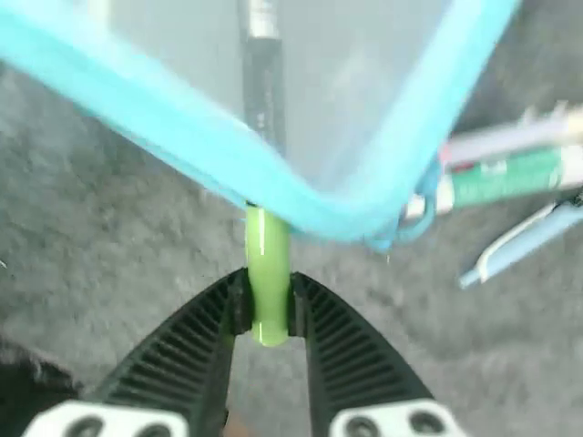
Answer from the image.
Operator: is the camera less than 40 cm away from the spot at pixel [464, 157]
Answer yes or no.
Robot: Yes
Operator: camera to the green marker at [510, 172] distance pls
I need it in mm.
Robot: Around 189 mm.
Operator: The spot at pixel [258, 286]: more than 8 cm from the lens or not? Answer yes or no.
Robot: Yes
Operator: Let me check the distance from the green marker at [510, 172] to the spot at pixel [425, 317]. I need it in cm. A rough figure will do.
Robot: About 10 cm.
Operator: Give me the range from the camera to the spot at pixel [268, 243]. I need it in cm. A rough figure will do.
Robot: Its depth is about 12 cm.
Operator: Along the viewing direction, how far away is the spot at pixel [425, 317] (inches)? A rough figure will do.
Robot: Looks like 9 in.
